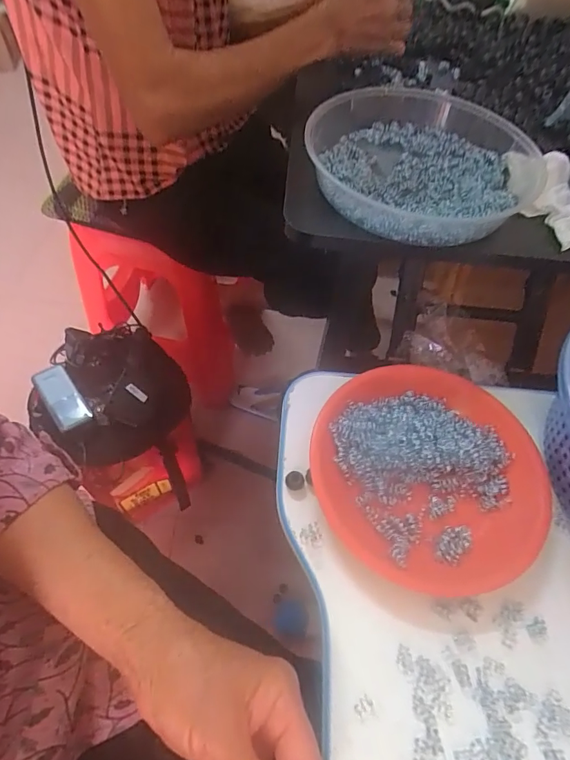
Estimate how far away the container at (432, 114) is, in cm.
45.3
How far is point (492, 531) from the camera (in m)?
0.352
